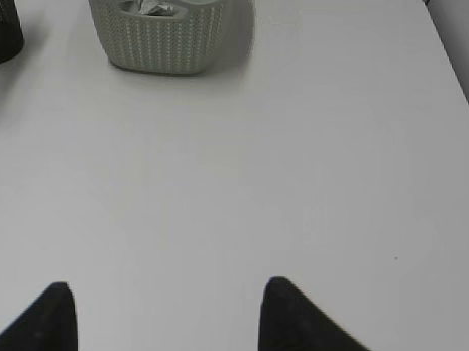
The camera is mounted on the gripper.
lateral offset of the basket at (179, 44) from the gripper fingers?
Right: 16 mm
How much approach distance remains between the fingertips and the basket?
[a] 695 mm [b] 420 mm [c] 254 mm [d] 154 mm
b
Which direction along the image's vertical axis must the gripper shift to point at the basket?
[a] up [b] down
a
